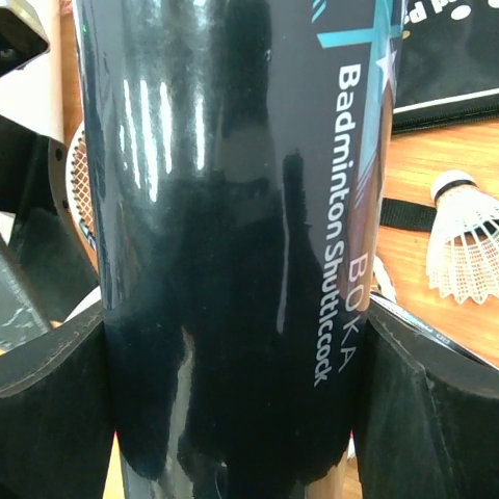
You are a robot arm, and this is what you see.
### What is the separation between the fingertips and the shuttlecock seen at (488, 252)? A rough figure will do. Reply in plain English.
Distance from the claw tips to the shuttlecock seen at (488, 252) is estimated at 17 cm.

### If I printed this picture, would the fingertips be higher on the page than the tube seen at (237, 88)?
No.

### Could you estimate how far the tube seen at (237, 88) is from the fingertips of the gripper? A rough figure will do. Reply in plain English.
From the fingertips, the distance to the tube seen at (237, 88) comes to 9 cm.

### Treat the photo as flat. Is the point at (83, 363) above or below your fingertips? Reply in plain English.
In the photo, the point at (83, 363) is below the fingertips.

